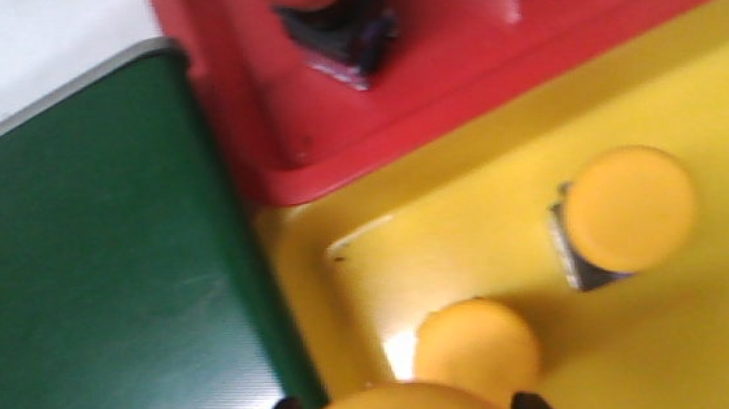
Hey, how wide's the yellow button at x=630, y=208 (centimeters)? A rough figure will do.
approximately 4 cm
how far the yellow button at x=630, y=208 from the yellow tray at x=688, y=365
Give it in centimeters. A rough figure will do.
approximately 10 cm
